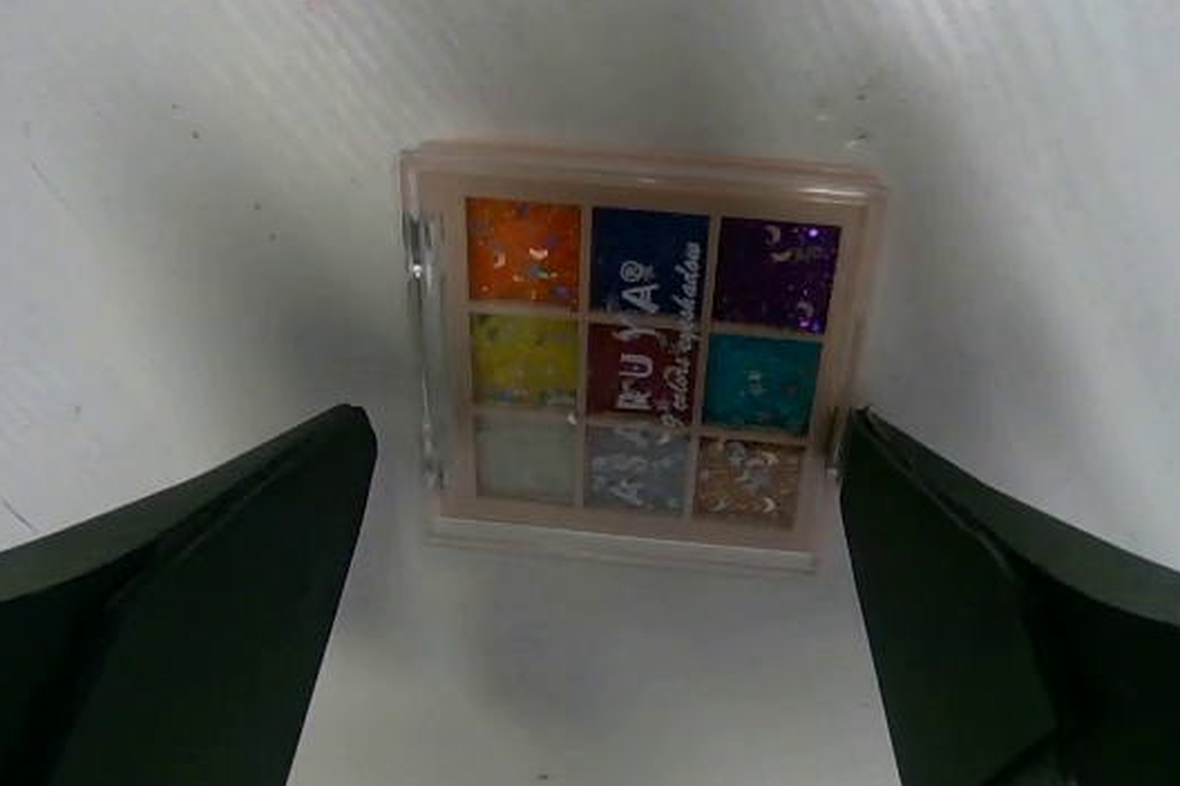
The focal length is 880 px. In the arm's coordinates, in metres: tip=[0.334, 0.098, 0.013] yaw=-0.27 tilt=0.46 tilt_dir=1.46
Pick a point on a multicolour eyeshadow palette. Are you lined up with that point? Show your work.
Multicolour eyeshadow palette: at (638, 353)
Where the gripper would land: (600, 427)
Gap right in the image ≈ 0.007 m
Gap up in the image ≈ 0.016 m
Image right, in the arm's axes = (cos(yaw), sin(yaw)) = (cos(-0.27), sin(-0.27)) = (0.964, -0.267)
Image up, in the arm's axes = (-sin(yaw), cos(yaw)) = (0.267, 0.964)
Move = gap right * image right + gap up * image up = 0.007 * (0.964, -0.267) + 0.016 * (0.267, 0.964) = (0.011, 0.014) m
New position = tip + move = (0.334, 0.098) + (0.011, 0.014) = (0.345, 0.112) m
Length of the move = sqrt(0.011^2 + 0.014^2) = 0.018 m
Lined up (within 0.02 m)? 0.018 < 0.02, so yes
